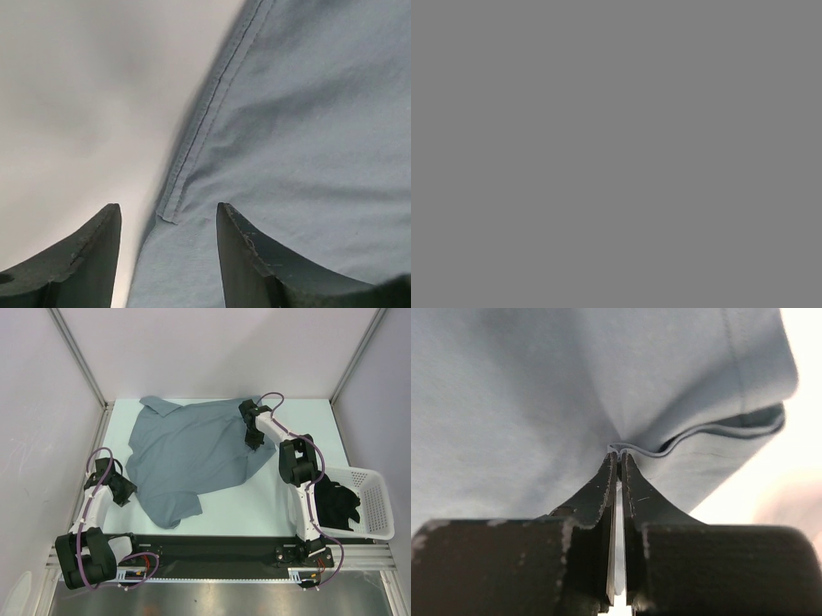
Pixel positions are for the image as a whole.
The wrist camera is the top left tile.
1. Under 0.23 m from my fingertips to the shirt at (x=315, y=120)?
Yes.
